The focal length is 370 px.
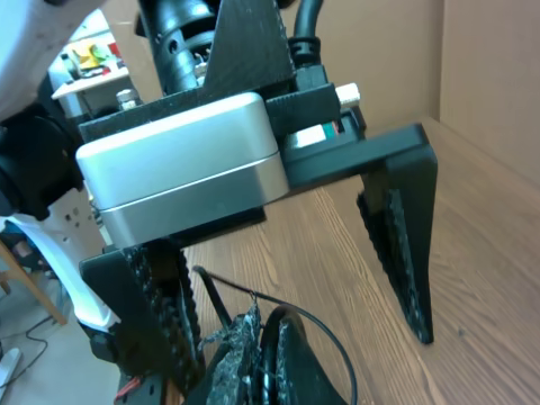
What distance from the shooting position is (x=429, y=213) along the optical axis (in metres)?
0.136

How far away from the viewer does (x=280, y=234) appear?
30.52 inches

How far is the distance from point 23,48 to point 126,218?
0.192 metres

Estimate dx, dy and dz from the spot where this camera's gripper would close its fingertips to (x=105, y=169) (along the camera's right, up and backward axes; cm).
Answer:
(-4.5, 4.3, -0.2)

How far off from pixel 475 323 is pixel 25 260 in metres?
2.012

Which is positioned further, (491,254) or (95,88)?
(95,88)

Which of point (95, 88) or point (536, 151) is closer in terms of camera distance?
point (536, 151)

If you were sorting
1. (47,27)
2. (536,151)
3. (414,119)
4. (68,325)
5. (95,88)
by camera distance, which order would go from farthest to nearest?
(95,88)
(68,325)
(414,119)
(536,151)
(47,27)

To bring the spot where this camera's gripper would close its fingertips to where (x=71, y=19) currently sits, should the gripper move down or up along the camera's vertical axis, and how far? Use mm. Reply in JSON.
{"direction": "up", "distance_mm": 140}

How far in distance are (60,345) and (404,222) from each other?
201.2 cm

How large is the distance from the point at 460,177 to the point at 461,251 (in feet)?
0.748

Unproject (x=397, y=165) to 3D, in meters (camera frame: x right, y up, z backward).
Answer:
(0.047, 0.013, -0.132)

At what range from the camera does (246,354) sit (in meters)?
0.070

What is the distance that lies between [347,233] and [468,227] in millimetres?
220

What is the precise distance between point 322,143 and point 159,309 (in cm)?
9.0

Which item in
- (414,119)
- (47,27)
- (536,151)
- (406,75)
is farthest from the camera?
(414,119)

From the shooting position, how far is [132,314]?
0.138 meters

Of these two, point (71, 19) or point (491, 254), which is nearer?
point (71, 19)

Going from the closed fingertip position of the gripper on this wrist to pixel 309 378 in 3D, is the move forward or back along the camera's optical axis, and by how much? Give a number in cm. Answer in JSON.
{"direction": "back", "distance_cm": 3.4}

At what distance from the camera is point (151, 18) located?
16.9 centimetres

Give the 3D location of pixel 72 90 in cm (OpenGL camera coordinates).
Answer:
(-182.0, 103.4, -336.4)

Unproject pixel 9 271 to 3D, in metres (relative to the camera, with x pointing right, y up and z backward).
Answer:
(-1.214, -0.323, -1.705)

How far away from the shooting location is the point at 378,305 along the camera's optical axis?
0.576m

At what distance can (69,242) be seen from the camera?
1.262 ft

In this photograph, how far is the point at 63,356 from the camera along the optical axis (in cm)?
167.0

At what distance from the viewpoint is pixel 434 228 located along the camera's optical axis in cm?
68.0

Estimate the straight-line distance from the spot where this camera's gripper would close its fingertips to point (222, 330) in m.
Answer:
0.546
